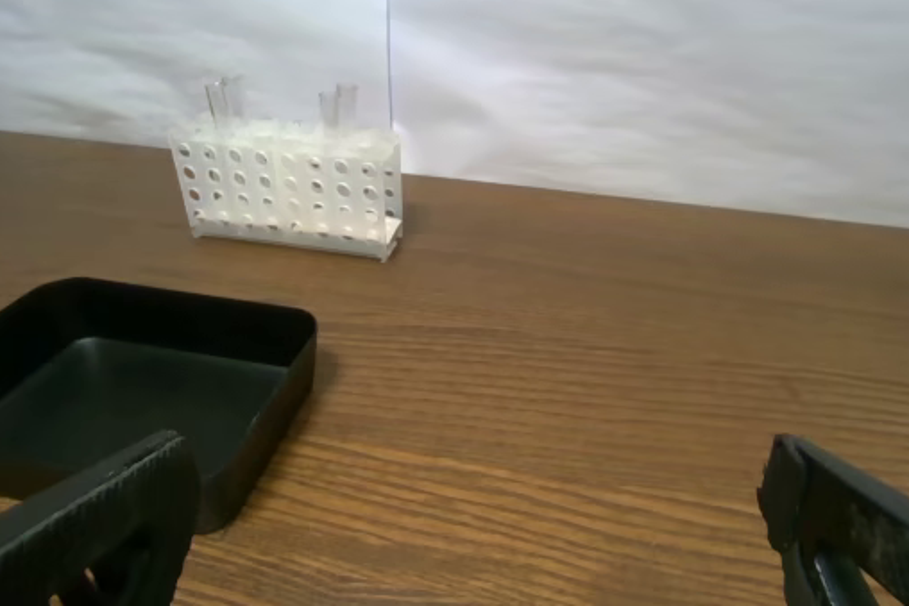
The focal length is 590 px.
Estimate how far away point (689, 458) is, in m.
0.331
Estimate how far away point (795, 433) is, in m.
0.351
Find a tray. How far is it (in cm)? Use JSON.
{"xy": [110, 361], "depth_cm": 36.8}
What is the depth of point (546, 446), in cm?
33.3
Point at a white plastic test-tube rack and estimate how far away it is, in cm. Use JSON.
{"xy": [292, 185], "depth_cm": 47.4}
